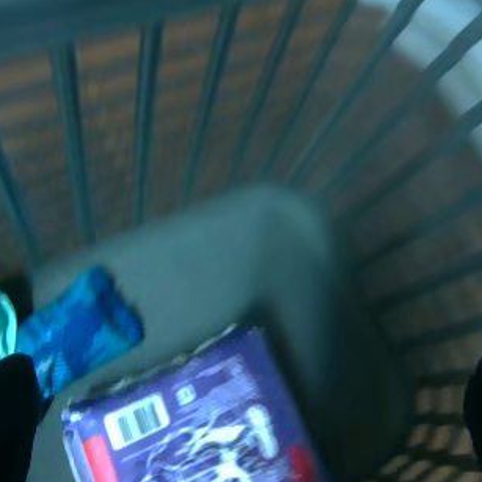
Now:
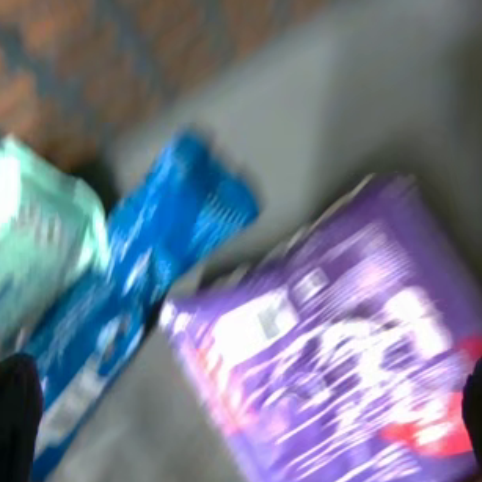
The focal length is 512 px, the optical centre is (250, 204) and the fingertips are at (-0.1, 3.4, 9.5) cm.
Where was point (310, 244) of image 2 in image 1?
[188, 366]
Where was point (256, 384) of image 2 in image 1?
[130, 470]
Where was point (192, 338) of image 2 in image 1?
[82, 430]
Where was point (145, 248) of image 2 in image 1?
[47, 355]
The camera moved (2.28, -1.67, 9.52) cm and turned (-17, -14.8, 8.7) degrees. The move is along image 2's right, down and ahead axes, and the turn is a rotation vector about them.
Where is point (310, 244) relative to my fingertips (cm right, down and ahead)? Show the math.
Same point in image 1: (188, 366)
Lens distortion: small
Without the rotation = (188, 366) rotated by (17, 14.8, -8.7) degrees = (334, 206)
Parallax in y = 206 - 244 = -38 px
Pixels from centre = 206 - 204 = 2 px
Depth = (focal length * move down - pixels from centre * move ahead) / parallax = (512 * (-1.67) - 2 * 9.52) / (-38) = (-855.04 - 19.04) / (-38) = -874.08 / (-38) = 23.0 cm
Right of the camera = (x - centre x) * depth / focal length = (310 - 250) * 23.0 / 512 = 2.7 cm
Down from the camera = (y - centre y) * depth / focal length = (244 - 204) * 23.0 / 512 = 1.8 cm
From the fingertips = (right, down, depth) - fingertips = (2.7, 1.8, 23.0) - (-0.1, 3.4, 9.5) = (2.8, -1.6, 13.5) cm
Between the fingers? no
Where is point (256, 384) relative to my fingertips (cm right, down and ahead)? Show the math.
Same point in image 1: (130, 470)
Lens distortion: small
Without the rotation = (130, 470) rotated by (17, 14.8, -8.7) degrees = (296, 299)
Parallax in y = 299 - 384 = -85 px
Pixels from centre = 299 - 204 = 95 px
Depth = (focal length * move down - pixels from centre * move ahead) / parallax = (512 * (-1.67) - 95 * 9.52) / (-85) = (-855.04 - 904.4) / (-85) = -1759.44 / (-85) = 20.7 cm
Right of the camera = (x - centre x) * depth / focal length = (256 - 250) * 20.7 / 512 = 0.2 cm
Down from the camera = (y - centre y) * depth / focal length = (384 - 204) * 20.7 / 512 = 7.3 cm
From the fingertips = (right, down, depth) - fingertips = (0.2, 7.3, 20.7) - (-0.1, 3.4, 9.5) = (0.3, 3.9, 11.2) cm
Between the fingers? no
